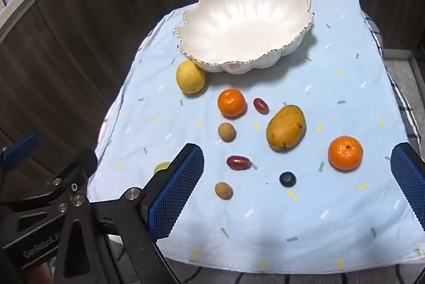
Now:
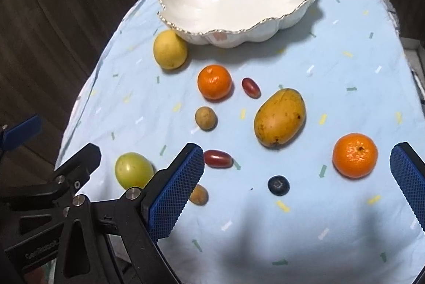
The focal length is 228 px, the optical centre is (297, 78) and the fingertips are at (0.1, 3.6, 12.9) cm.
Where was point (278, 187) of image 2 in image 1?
[287, 180]
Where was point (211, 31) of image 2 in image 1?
[227, 63]
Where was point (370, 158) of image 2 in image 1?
[356, 154]
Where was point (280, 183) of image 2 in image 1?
[289, 177]
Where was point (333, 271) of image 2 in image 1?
[334, 244]
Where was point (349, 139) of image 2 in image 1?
[339, 140]
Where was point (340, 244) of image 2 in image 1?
[338, 222]
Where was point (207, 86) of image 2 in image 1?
[226, 106]
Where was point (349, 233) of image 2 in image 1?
[345, 213]
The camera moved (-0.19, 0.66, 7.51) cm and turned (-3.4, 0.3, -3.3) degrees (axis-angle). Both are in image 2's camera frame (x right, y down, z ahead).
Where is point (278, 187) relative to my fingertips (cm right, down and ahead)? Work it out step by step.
Match in image 1: (287, 180)
Lens distortion: large, but it has little effect on this depth
Corrected for the turn = (287, 180) rotated by (3.4, -0.3, 3.3) degrees = (281, 163)
Parallax in y = 163 - 187 = -24 px
Pixels from centre = 163 - 78 = 85 px
Depth = (focal length × move down - pixels from centre × move ahead) / parallax = (228 × 0.66 - 85 × 7.51) / (-24) = (150.48 - 638.35) / (-24) = -487.87 / (-24) = 20.3 cm
Right of the camera ≈ -1.8 cm
Down from the camera ≈ 10.5 cm
From the fingertips = (right, down, depth) - fingertips = (-1.8, 10.5, 20.3) - (0.1, 3.6, 12.9) = (-1.9, 6.9, 7.4) cm
Between the fingers? no
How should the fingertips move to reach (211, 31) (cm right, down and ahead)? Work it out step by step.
Match in image 1: (227, 63)
Lens distortion: too large to triangulate
Estimated depth ≈ 26.3 cm
Right of the camera ≈ -10.6 cm
Down from the camera ≈ -5.8 cm
From the fingertips = (right, down, depth) - fingertips = (-10.6, -5.8, 26.3) - (0.1, 3.6, 12.9) = (-10.7, -9.4, 13.4) cm
Between the fingers? no
